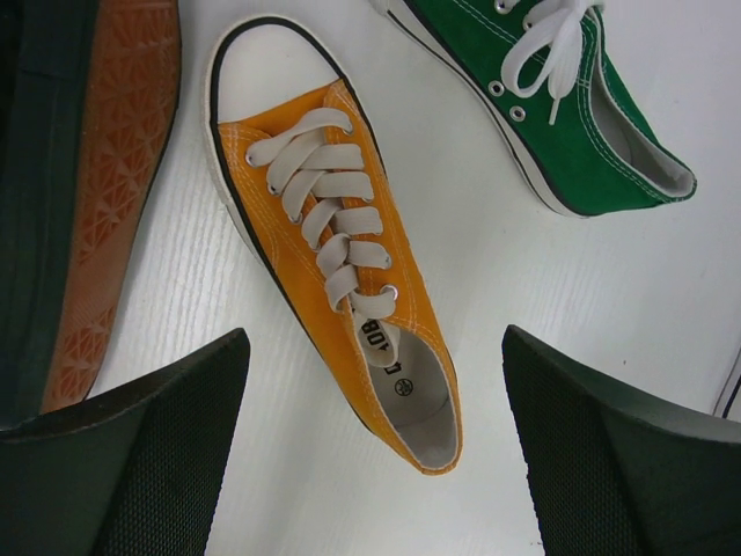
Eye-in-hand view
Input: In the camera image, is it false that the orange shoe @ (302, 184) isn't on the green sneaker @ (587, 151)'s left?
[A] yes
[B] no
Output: [A] yes
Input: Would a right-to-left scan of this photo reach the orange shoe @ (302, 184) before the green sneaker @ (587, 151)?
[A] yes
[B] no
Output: [B] no
